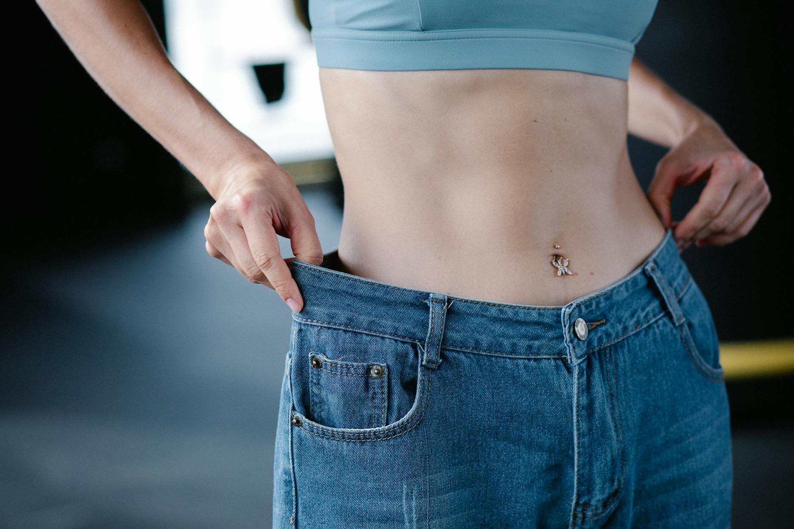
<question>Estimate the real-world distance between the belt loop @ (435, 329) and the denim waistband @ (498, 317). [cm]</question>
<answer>Roughly 5.7 cm</answer>
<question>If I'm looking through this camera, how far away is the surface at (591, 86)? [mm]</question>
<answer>Roughly 877 mm</answer>
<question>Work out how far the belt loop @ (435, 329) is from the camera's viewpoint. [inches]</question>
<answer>Roughly 30.0 in</answer>
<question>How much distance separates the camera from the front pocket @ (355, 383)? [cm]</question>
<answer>Roughly 74.9 cm</answer>
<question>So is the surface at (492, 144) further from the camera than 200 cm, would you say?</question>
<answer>No</answer>
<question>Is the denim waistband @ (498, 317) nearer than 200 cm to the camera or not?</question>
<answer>Yes</answer>
